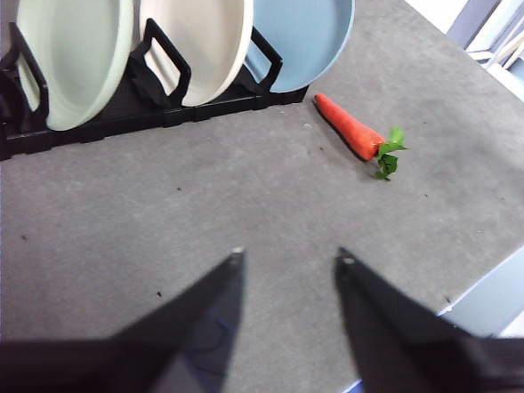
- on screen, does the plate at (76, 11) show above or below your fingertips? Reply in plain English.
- In the picture, the plate at (76, 11) is above the fingertips.
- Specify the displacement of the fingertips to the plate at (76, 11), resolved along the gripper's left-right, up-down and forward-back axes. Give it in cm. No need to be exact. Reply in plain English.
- 22 centimeters to the left, 9 centimeters up and 33 centimeters forward in the hand's frame.
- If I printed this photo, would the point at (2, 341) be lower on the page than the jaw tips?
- Yes.
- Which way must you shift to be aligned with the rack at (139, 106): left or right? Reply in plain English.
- Going by the photo, left.
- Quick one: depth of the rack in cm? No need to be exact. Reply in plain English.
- That's 48 centimeters.
